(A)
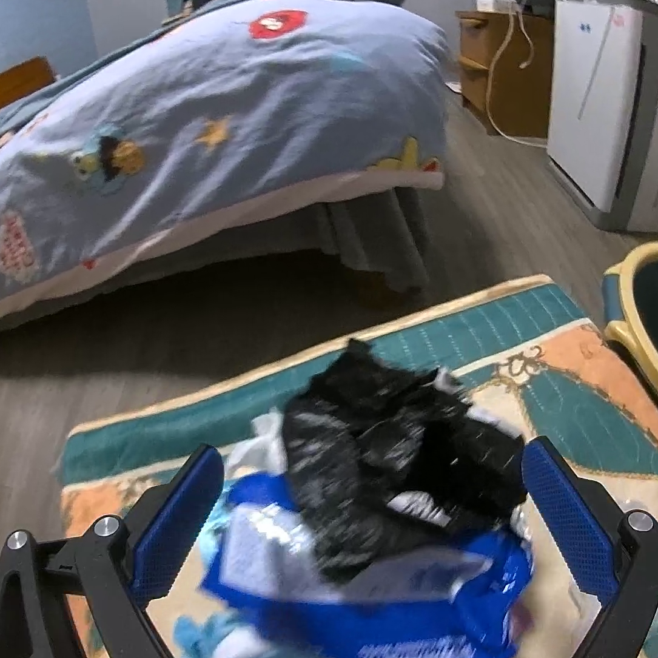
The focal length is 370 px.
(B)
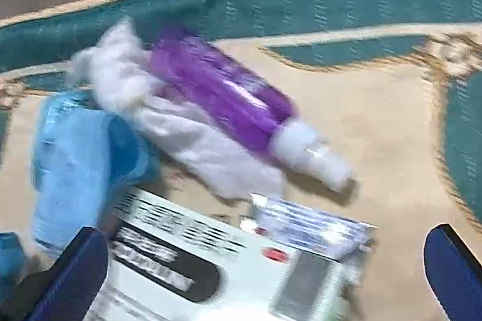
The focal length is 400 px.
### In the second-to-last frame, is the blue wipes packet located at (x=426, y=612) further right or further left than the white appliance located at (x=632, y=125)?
Left

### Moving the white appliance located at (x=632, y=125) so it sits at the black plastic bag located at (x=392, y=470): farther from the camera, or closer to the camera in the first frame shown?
Closer

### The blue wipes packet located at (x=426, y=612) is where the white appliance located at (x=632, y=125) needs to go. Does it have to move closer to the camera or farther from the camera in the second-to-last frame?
Closer

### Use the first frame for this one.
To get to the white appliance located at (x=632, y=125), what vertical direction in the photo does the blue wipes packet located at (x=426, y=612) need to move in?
Up

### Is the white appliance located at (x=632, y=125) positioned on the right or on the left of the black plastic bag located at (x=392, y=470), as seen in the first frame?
Right

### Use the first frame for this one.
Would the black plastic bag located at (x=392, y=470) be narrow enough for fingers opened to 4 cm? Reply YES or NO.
NO

